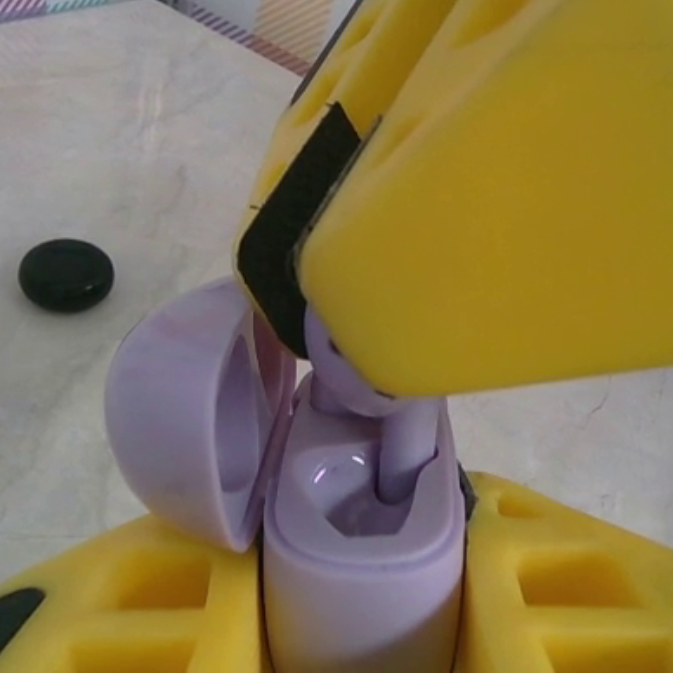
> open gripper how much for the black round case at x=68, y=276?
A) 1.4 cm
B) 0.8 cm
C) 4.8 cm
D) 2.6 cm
C) 4.8 cm
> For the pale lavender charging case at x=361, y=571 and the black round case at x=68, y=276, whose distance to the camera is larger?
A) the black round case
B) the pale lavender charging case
A) the black round case
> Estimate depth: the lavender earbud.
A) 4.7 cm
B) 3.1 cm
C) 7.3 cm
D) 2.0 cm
C) 7.3 cm
